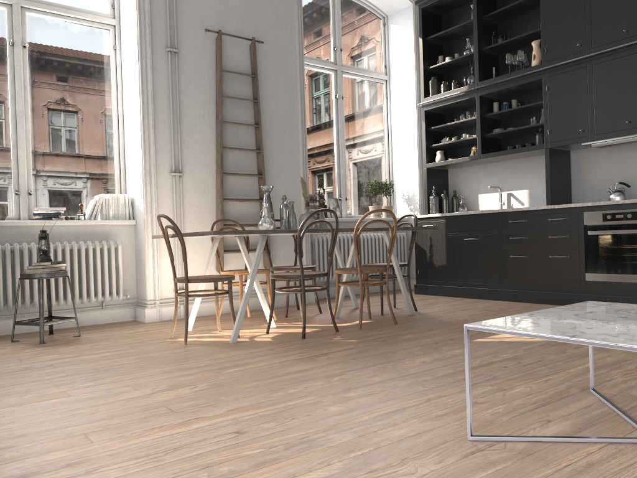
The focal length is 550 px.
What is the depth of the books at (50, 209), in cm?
485.6
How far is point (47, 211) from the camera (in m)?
4.818
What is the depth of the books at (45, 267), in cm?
432.8
